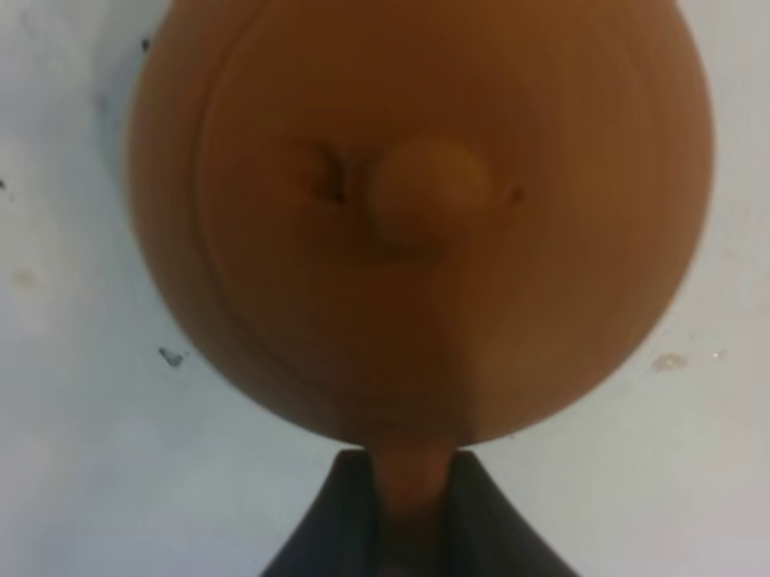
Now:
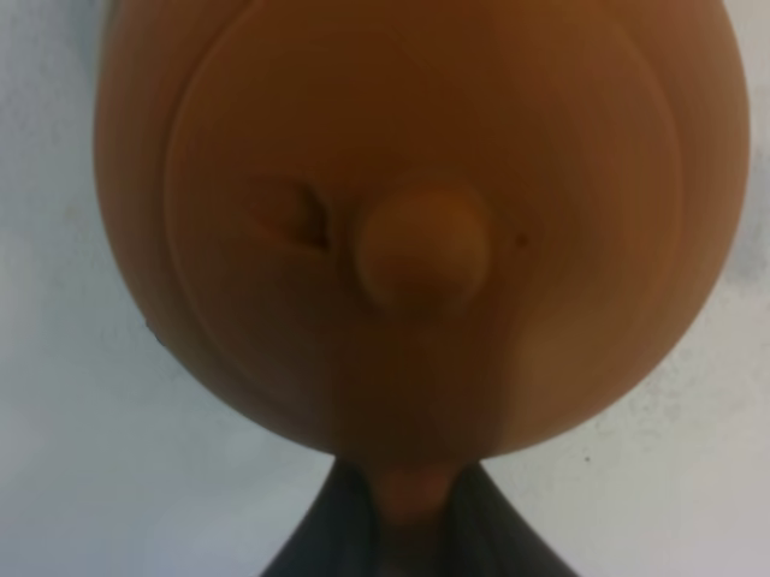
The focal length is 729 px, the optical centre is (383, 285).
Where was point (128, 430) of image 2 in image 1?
[156, 450]
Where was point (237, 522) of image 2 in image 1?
[248, 518]
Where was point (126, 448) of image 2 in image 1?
[156, 464]
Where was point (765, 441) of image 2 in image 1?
[662, 431]
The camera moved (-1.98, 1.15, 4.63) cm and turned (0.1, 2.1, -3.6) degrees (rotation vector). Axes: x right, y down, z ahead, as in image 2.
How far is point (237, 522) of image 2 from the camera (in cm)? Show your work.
In image 1: (248, 518)
Lens distortion: small
Without the rotation = (248, 518) rotated by (-0.1, -2.1, 3.6) degrees = (206, 511)
Parallax in x = 206 - 237 = -31 px
Pixels from centre = 206 - 383 = -177 px
Depth = (focal length * move right - pixels from centre * move ahead) / parallax = (729 * (-1.98) - (-177) * 4.63) / (-31) = (-1443.42 - (-819.51)) / (-31) = -623.91 / (-31) = 20.1 cm
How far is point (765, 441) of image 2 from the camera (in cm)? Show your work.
In image 1: (662, 431)
Lens distortion: small
Without the rotation = (662, 431) rotated by (-0.1, -2.1, 3.6) degrees = (622, 447)
Parallax in x = 622 - 765 = -143 px
Pixels from centre = 622 - 383 = 239 px
Depth = (focal length * move right - pixels from centre * move ahead) / parallax = (729 * (-1.98) - 239 * 4.63) / (-143) = (-1443.42 - 1106.57) / (-143) = -2549.99 / (-143) = 17.8 cm
